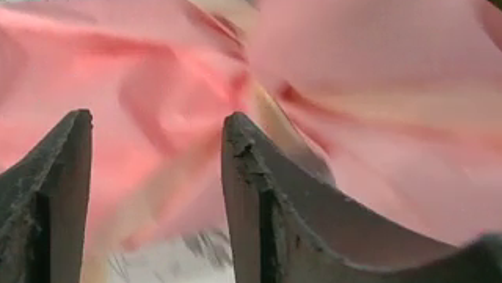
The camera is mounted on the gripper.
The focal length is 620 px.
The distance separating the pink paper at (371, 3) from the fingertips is 8 centimetres.
